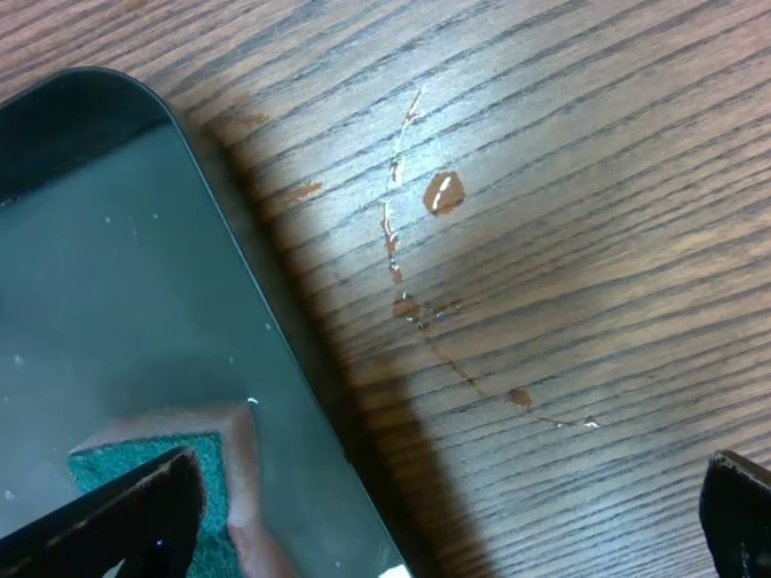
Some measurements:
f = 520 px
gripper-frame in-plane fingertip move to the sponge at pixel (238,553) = Left by 79 mm and down by 99 mm.
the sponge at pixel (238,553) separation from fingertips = 141 mm.
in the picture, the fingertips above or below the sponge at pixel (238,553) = Above.
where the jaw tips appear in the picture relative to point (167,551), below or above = Above.
